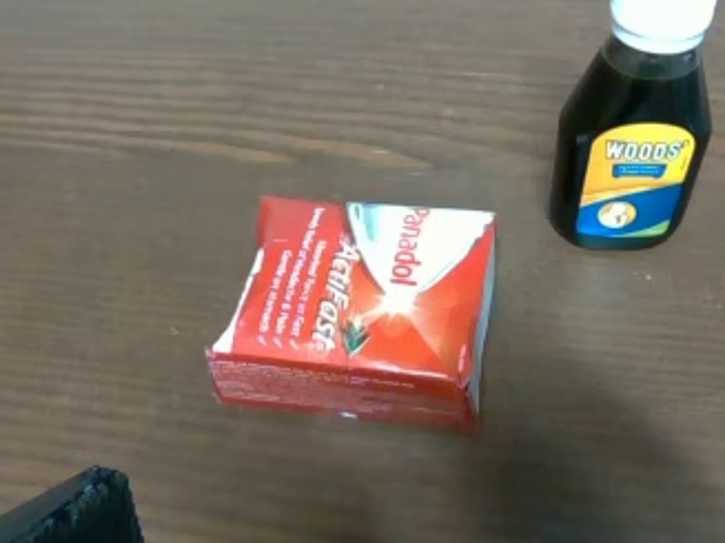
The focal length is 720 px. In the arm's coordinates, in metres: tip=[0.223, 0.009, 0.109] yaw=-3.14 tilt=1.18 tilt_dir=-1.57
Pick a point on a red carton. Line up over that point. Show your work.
Red carton: at (353, 337)
Spot straight below the gripper: below the picture
Error right in the picture ≈ -0.032 m
Error up in the picture ≈ 0.087 m
Picture right, in the arm's axes = (cos(yaw), sin(yaw)) = (cos(-3.14), sin(-3.14)) = (-1.000, -0.002)
Picture up, in the arm's axes = (-sin(yaw), cos(yaw)) = (0.002, -1.000)
Move = error right · picture right + error up · picture up = -0.032 · (-1.000, -0.002) + 0.087 · (0.002, -1.000) = (0.032, -0.087) m
Goal = tip + move = (0.223, 0.009) + (0.032, -0.087) = (0.255, -0.078) m
Distance to move = √(0.032² + (-0.087)²) = 0.093 m
Lined up before moving (within 0.02 m)? 0.093 ≥ 0.02, so no
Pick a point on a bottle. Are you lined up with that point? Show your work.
Bottle: at (635, 125)
Spot straight below the gripper: below the picture
Error right in the picture ≈ 0.057 m
Error up in the picture ≈ 0.148 m
Picture right, in the arm's axes = (cos(yaw), sin(yaw)) = (cos(-3.14), sin(-3.14)) = (-1.000, -0.002)
Picture up, in the arm's axes = (-sin(yaw), cos(yaw)) = (0.002, -1.000)
Move = error right · picture right + error up · picture up = 0.057 · (-1.000, -0.002) + 0.148 · (0.002, -1.000) = (-0.057, -0.148) m
Goal = tip + move = (0.223, 0.009) + (-0.057, -0.148) = (0.166, -0.139) m
Distance to move = √((-0.057)² + (-0.148)²) = 0.159 m
Lined up (within 0.02 m)? 0.159 ≥ 0.02, so no
